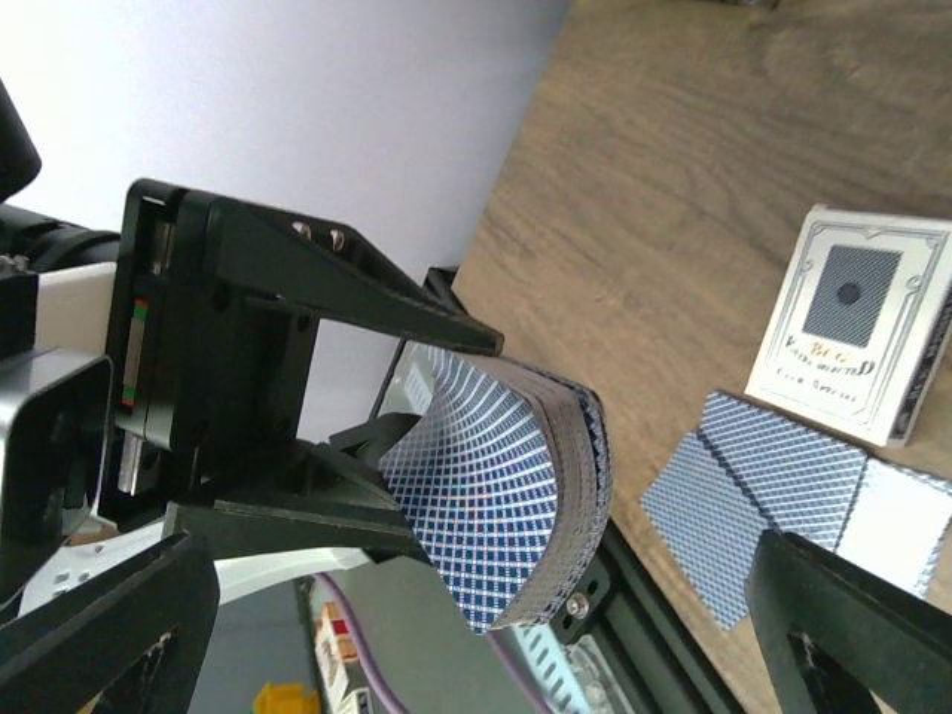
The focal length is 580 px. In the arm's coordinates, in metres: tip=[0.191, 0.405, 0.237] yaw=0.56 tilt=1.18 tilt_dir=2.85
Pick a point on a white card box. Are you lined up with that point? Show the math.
White card box: pixel (857, 330)
Where the gripper would land if it went straight down: right of the image
Gap right in the image ~ -0.021 m
Gap up in the image ~ 0.090 m
Image right, in the arm's axes = (cos(yaw), sin(yaw)) = (cos(0.56), sin(0.56)) = (0.847, 0.531)
Image up, in the arm's axes = (-sin(yaw), cos(yaw)) = (-0.531, 0.847)
Move = gap right * image right + gap up * image up = -0.021 * (0.847, 0.531) + 0.090 * (-0.531, 0.847) = (-0.066, 0.065) m
Goal = tip + move = (0.191, 0.405) + (-0.066, 0.065) = (0.125, 0.470) m
Distance to move = sqrt((-0.066)**2 + 0.065**2) = 0.093 m
Lined up (within 0.02 m)? 0.093 >= 0.02, so no
